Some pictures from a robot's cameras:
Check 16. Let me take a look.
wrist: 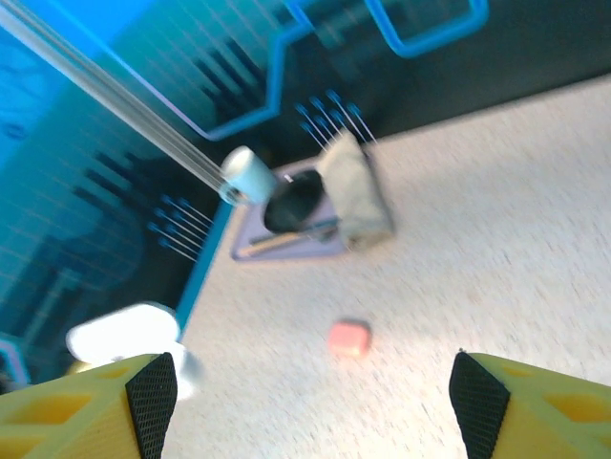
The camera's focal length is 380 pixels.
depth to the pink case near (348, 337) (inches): 20
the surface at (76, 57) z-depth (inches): 28
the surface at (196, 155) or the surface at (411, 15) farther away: surface at (196, 155)
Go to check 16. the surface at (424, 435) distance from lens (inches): 16
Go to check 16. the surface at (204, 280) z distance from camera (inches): 33
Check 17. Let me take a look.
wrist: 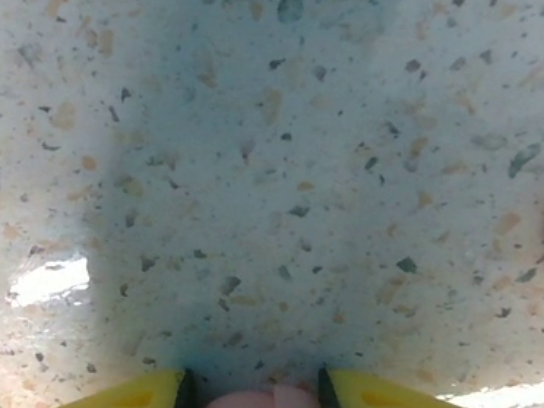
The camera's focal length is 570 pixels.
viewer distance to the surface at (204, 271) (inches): 3
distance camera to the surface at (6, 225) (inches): 3
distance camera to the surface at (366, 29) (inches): 3
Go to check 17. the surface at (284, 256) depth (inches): 3
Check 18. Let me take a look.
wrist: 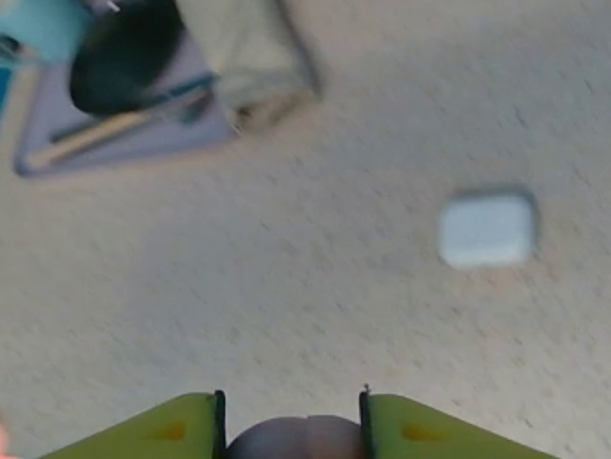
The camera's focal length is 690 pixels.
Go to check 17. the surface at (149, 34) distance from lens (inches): 3
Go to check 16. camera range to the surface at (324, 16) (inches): 21
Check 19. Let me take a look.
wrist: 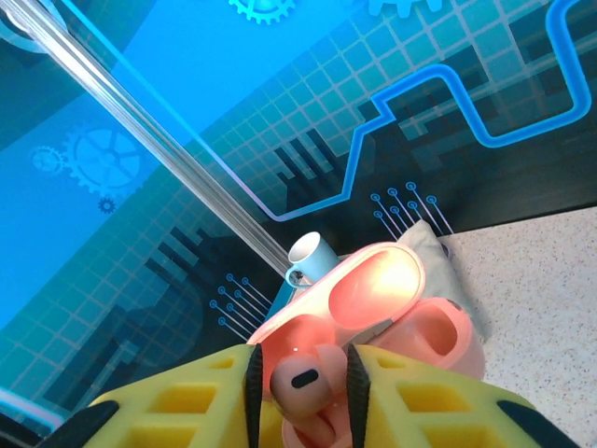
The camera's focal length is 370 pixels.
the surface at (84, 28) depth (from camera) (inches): 26
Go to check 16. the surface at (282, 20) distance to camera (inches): 22
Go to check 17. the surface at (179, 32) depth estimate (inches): 3
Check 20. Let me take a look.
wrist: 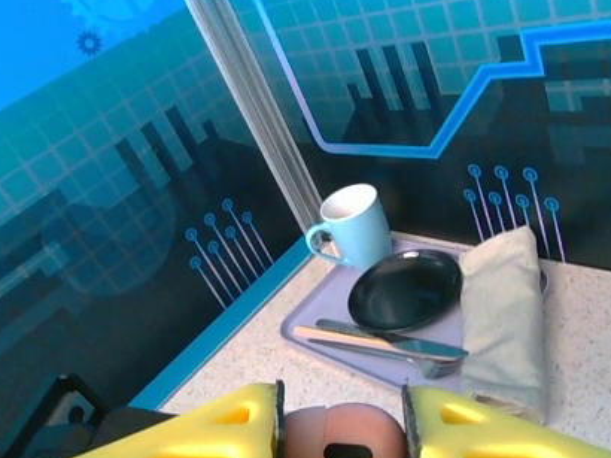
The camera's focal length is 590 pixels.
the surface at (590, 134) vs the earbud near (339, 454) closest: earbud near (339, 454)
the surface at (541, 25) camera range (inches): 21
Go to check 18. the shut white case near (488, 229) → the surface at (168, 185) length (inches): 12
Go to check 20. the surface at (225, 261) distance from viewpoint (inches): 36
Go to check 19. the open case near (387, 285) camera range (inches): 4
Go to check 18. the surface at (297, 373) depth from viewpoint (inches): 19
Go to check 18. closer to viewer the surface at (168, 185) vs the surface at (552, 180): surface at (552, 180)
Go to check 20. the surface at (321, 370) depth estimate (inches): 28
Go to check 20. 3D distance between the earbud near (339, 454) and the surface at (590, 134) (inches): 23
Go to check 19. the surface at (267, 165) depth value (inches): 29
